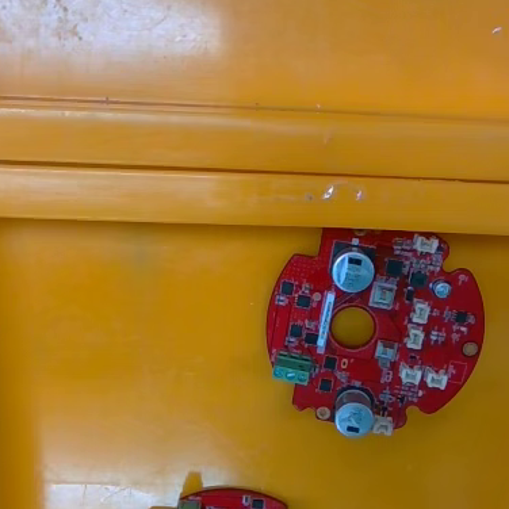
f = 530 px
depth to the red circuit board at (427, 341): 222 mm
